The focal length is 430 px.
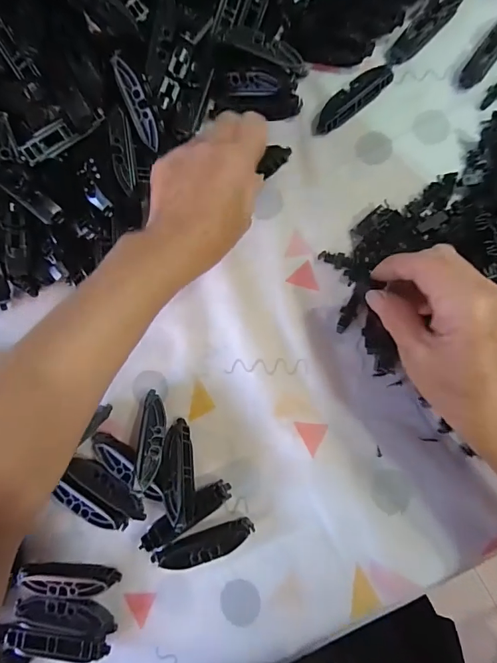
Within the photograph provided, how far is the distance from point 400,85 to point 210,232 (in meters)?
0.238

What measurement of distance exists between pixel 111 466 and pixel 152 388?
0.224ft

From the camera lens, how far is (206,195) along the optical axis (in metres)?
0.295

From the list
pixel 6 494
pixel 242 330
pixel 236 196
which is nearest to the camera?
pixel 6 494

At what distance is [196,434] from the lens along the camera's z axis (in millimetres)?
357

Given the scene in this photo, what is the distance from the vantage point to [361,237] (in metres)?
0.363

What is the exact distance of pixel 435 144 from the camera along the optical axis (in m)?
0.373

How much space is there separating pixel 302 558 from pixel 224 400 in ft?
0.444

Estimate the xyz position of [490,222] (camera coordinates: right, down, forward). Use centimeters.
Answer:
(18.1, -8.2, 32.2)

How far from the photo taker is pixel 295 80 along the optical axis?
1.258ft

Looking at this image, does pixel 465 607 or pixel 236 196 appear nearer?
pixel 236 196

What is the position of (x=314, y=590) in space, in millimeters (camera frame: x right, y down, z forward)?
(50, 196, 325)

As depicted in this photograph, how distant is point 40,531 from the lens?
0.359 meters

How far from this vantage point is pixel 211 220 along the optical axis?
300 mm

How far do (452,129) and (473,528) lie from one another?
0.328 m

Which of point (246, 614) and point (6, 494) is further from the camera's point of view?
point (246, 614)

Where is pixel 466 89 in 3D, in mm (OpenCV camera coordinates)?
(190, -211, 374)

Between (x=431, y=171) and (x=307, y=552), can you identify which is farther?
(x=431, y=171)

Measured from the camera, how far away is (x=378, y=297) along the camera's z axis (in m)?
0.292

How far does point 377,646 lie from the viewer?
0.376 metres

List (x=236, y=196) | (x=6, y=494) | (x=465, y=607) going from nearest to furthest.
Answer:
(x=6, y=494) < (x=236, y=196) < (x=465, y=607)

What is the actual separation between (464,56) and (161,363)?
1.242 ft

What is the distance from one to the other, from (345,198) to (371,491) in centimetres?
24.5
